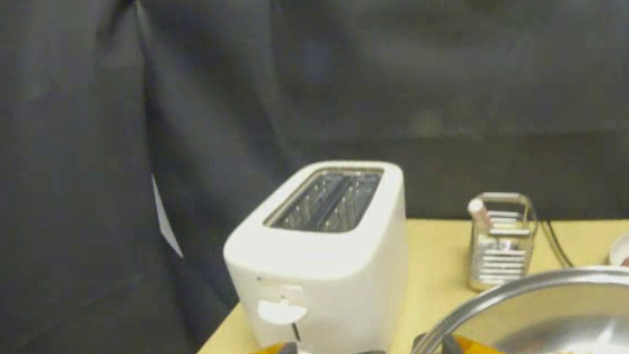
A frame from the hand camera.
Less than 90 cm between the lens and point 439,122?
yep

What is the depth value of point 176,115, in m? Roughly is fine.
0.66 m

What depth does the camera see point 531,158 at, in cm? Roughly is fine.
53 cm

